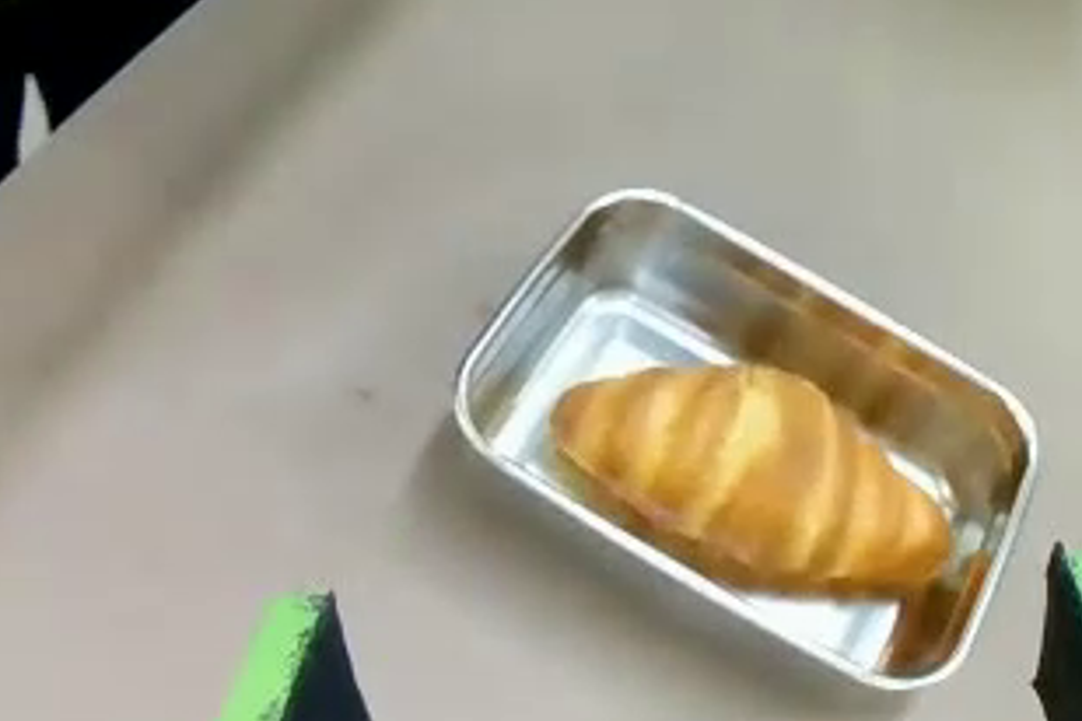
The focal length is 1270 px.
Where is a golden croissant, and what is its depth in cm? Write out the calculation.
Location: (733, 467)
Edges: (606, 383), (927, 583)
Span in the image = √((927 − 606)² + (583 − 383)²) = 378 px
Physical span ≈ 13.6 cm
Depth = focal length × physical span ÷ span in the image = 1270 × 13.6 ÷ 378 = 45.7 cm
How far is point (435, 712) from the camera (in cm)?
38.5
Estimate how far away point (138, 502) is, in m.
0.402
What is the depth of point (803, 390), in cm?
44.4
